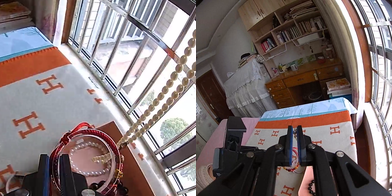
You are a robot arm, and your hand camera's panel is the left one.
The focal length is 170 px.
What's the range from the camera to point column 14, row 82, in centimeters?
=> about 34.6 centimeters
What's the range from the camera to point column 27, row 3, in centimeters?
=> about 83.8 centimeters
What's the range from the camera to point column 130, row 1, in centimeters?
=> about 62.2 centimeters
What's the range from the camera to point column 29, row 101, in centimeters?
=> about 32.9 centimeters
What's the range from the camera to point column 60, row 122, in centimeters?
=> about 32.3 centimeters
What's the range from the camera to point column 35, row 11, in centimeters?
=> about 74.8 centimeters
